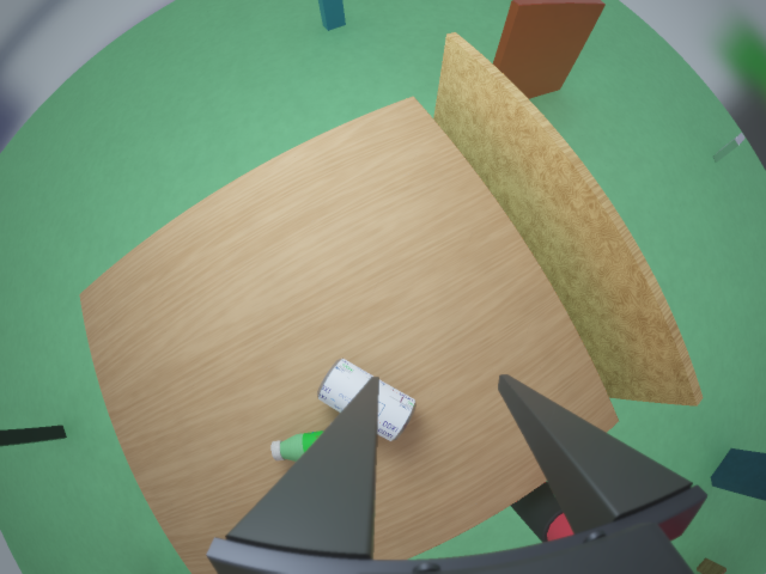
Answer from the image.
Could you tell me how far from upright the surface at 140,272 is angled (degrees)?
90
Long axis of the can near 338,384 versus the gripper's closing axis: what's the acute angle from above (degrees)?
29
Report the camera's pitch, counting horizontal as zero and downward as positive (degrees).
77
